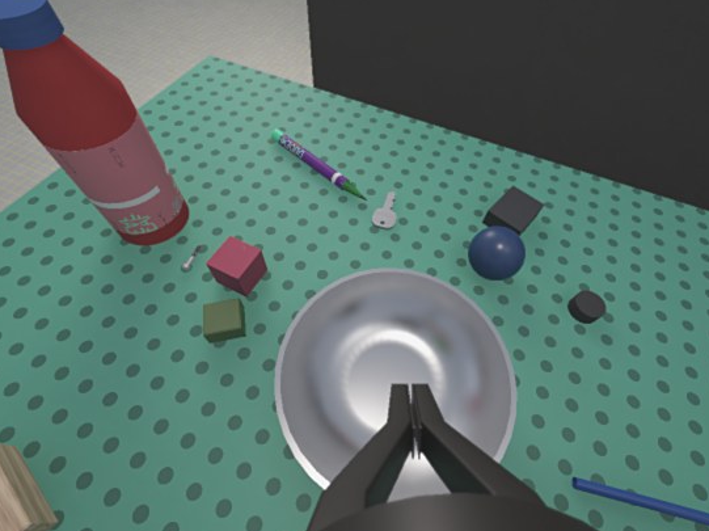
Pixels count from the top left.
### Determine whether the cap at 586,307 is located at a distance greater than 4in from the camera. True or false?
True.

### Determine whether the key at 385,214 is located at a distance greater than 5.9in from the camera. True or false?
True.

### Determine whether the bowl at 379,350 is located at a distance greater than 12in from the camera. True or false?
False.

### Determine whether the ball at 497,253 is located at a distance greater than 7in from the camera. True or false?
True.

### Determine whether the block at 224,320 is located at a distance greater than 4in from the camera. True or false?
True.

